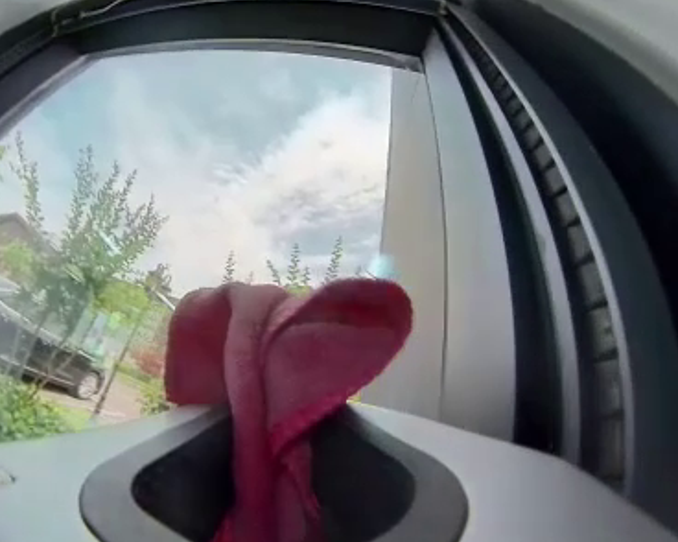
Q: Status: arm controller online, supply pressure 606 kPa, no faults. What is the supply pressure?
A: 606 kPa
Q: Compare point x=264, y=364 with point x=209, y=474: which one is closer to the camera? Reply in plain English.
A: Point x=209, y=474 is closer.
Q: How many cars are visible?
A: There is one car.
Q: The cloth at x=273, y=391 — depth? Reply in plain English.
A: 8.7 cm.
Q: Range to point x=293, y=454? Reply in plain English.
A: Looks like 8.5 cm.
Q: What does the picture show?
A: A reddish-pink cloth sticks up from a dark opening in front of a window, with trees, a parked car and a cloudy sky outside.
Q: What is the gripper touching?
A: A reddish-pink cloth
